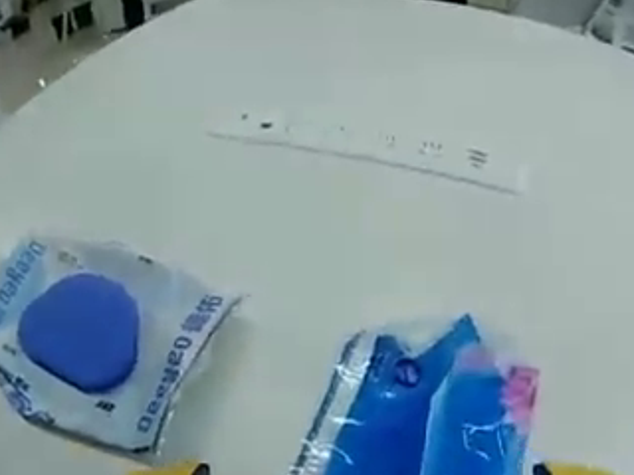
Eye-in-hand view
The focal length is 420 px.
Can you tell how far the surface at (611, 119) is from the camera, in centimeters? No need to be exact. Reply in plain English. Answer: The camera is separated from the surface at (611, 119) by 41 cm.
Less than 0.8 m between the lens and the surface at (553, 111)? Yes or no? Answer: Yes.
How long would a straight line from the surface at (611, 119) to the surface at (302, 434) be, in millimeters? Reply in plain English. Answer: Measured in 3D, the distance from the surface at (611, 119) to the surface at (302, 434) is 489 mm.
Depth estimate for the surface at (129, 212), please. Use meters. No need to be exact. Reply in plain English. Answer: The surface at (129, 212) appears at a camera distance of 0.33 m.
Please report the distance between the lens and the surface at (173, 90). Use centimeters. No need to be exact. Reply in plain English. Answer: The depth of the surface at (173, 90) is 49 cm.
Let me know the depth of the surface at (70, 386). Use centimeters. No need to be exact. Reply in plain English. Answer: In camera coordinates, the surface at (70, 386) has a depth of 22 cm.
